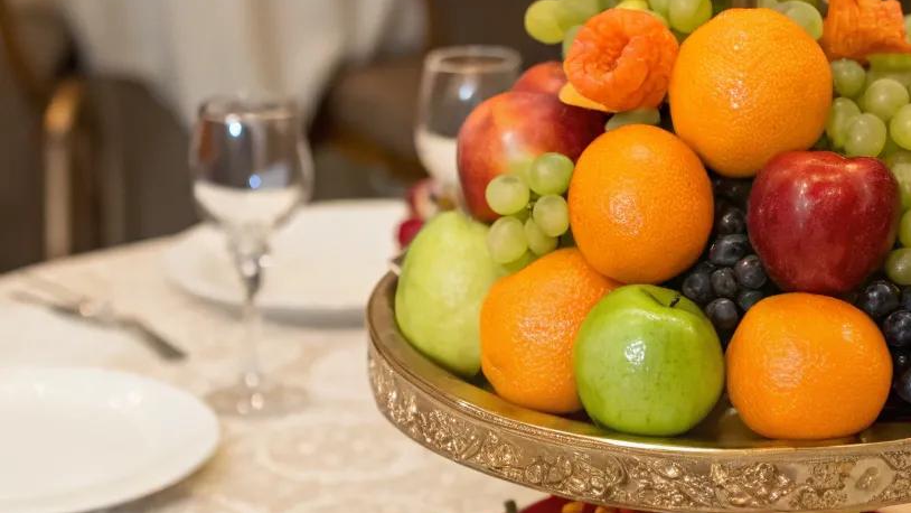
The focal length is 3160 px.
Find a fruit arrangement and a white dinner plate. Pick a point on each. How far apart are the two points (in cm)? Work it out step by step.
Fruit arrangement: pixel (738, 201), depth ≈ 150.8 cm
White dinner plate: pixel (299, 261), depth ≈ 219.7 cm
Gap across the image ≈ 27.1 cm
Depth gap = 219.7 - 150.8 = 68.9 cm
Straight-line distance = √(gap across the image² + depth gap²) = √(27.1² + 68.9²) = 74.0 cm
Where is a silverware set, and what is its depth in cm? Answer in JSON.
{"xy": [95, 313], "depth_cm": 205.8}
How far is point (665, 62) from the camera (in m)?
1.512
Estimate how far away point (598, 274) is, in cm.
150.2
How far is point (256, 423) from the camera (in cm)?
189.2
